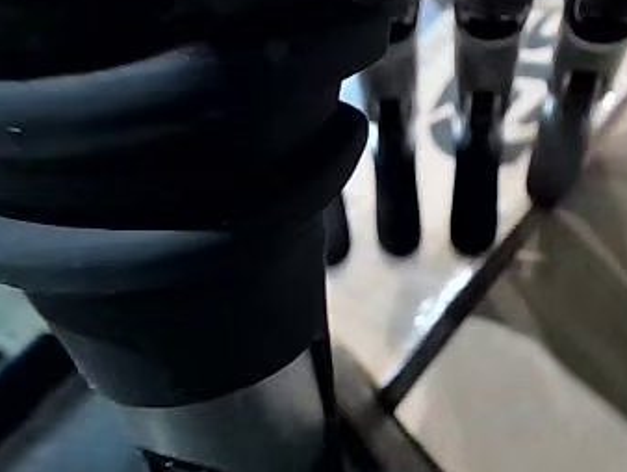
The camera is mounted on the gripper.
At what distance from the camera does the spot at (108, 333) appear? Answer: I'd say 0.077 metres.
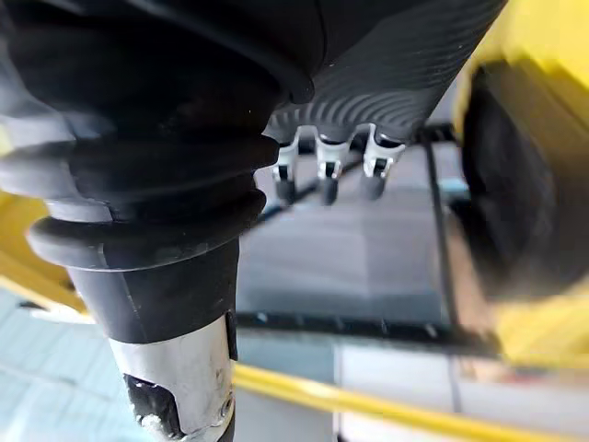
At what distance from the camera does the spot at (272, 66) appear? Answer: I'd say 0.057 metres.
